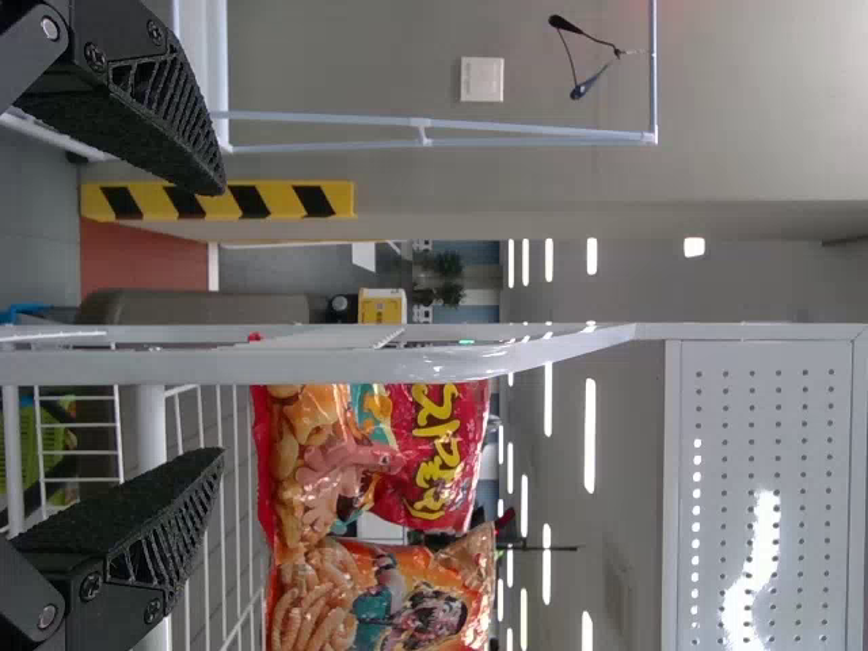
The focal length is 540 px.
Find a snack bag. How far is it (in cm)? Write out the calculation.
Location: (357, 596)
Endpoints: (269, 587), (492, 587)
Span in the image = 492 - 269 = 223 px
Actual span ~ 18.7 cm
Distance = focal length * actual span / span in the image = 540 * 18.7 / 223 = 45.3 cm
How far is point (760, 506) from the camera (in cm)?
49.4
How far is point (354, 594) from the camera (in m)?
0.418
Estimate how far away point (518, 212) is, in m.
1.559
